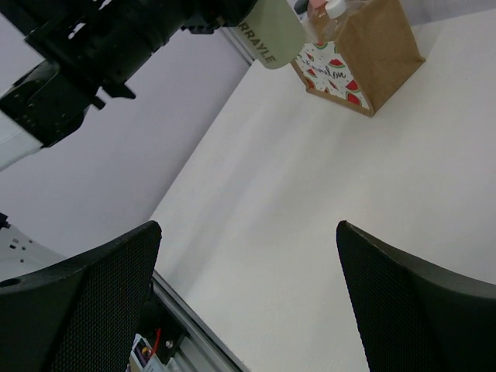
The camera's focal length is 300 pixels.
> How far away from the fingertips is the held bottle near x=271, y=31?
about 28.7 centimetres
